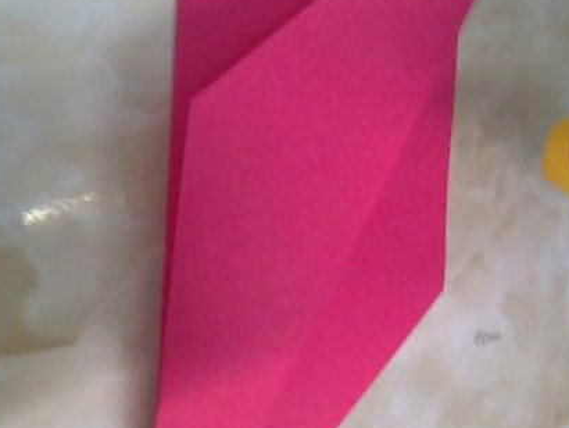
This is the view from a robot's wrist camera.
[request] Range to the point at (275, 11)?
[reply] 5.6 in.
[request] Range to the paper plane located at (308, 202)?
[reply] 5.8 in.
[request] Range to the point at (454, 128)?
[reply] 7.0 in.
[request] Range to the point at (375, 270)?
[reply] 6.3 in.
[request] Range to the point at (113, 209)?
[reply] 4.8 in.
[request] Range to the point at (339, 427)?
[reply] 6.1 in.
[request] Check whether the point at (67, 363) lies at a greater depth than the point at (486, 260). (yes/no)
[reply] No.
